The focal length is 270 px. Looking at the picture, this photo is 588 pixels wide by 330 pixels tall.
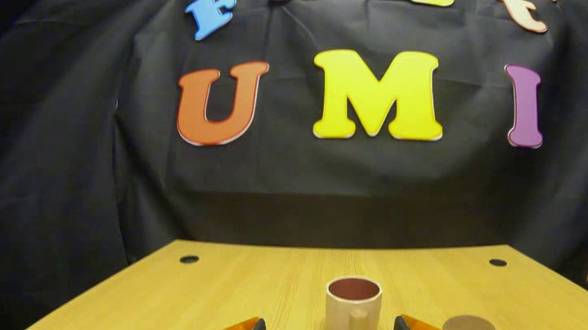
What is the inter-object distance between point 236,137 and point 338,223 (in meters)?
0.38

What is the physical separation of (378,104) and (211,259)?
1.972 ft

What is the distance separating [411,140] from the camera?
24.09 inches

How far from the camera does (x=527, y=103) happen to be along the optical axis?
533mm

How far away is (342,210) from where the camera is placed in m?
0.63

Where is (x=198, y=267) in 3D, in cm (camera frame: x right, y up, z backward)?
(-22.2, -24.4, -51.3)

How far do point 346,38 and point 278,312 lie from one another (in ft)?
2.54

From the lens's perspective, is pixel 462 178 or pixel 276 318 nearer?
pixel 276 318

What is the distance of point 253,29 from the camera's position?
0.74 meters

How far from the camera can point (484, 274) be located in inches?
16.05

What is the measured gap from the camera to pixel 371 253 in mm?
596

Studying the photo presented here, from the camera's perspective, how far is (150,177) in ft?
2.37

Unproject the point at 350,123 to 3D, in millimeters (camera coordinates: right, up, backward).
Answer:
(139, 122, -648)

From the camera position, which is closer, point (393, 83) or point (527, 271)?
point (527, 271)

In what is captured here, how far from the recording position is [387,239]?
616 millimetres

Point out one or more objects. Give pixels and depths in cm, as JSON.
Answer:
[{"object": "pale wooden counter", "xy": [272, 299], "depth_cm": 38.2}, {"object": "cup", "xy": [353, 311], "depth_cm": 23.5}]

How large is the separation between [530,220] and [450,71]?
0.55 meters

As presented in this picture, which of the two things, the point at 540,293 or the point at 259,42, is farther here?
the point at 259,42
